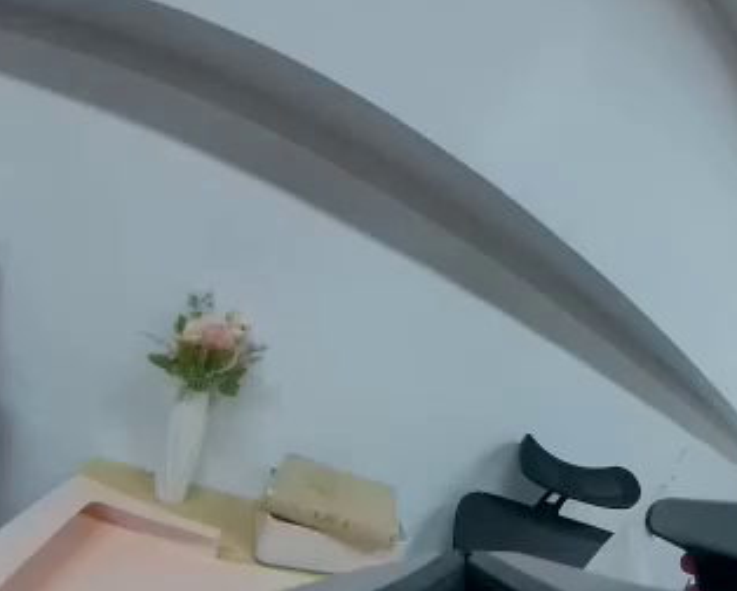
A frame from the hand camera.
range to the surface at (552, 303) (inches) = 34.3
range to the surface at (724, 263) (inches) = 35.8
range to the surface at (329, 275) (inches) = 29.4
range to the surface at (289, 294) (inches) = 28.7
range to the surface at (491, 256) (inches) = 32.8
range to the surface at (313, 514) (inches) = 19.6
